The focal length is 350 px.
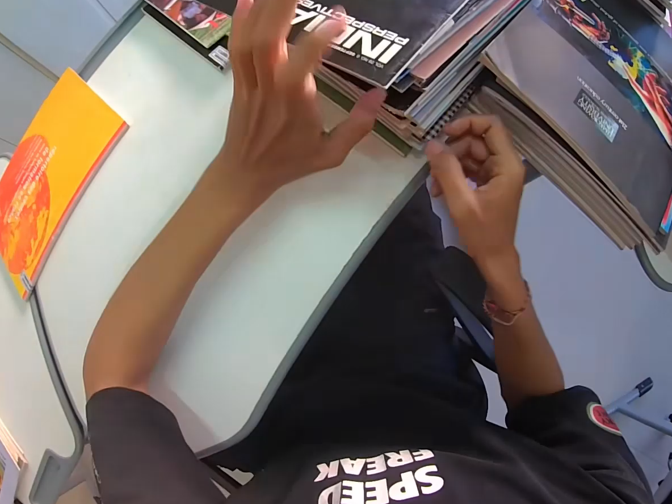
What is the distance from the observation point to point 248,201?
27.2 centimetres

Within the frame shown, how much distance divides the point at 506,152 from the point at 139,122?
39.0 cm

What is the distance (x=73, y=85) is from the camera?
1.158 feet

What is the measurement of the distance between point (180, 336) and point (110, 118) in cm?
28.0

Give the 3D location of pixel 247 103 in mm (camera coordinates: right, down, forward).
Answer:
(-61, -102, 219)

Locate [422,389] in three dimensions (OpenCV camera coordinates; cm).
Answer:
(14.0, 22.7, 52.5)

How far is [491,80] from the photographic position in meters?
0.25

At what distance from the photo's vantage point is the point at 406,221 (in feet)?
1.67

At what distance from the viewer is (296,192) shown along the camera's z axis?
32.8 centimetres

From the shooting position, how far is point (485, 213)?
0.845ft

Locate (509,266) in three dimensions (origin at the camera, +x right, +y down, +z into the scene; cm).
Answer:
(15.7, 1.6, 28.7)

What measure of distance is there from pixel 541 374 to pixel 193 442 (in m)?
0.38

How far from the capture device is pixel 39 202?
34.7 cm

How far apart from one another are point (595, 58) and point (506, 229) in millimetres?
208

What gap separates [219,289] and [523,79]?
13.41 inches

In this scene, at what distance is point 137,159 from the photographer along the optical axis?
13.49 inches

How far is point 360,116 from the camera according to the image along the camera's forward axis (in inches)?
9.20
